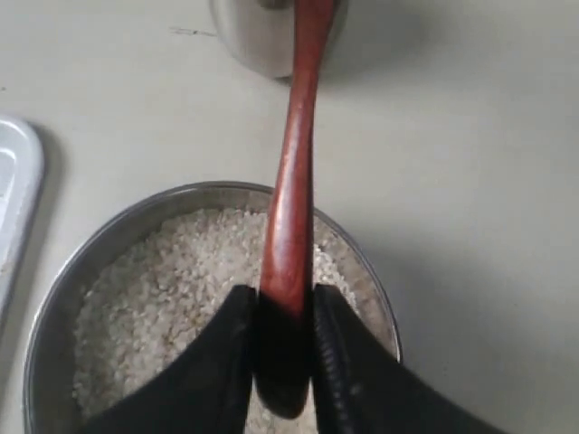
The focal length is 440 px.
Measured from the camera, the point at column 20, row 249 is 238 mm away.
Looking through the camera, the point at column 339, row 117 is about 257 mm away.
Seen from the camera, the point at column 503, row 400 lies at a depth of 215 mm.
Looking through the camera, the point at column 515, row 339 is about 222 mm away.
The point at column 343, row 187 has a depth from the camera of 246 mm.
